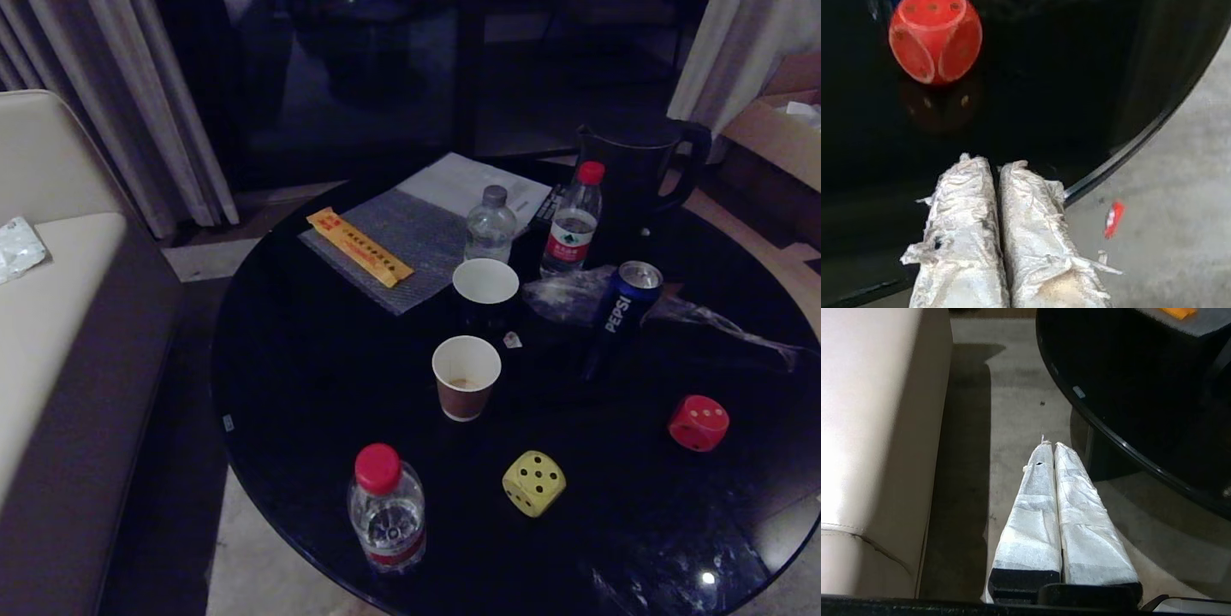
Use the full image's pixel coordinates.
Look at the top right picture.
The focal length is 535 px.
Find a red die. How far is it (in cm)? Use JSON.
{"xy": [936, 35], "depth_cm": 35.2}
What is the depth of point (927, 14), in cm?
35.7
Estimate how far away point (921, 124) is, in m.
0.369
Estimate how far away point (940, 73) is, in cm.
37.1
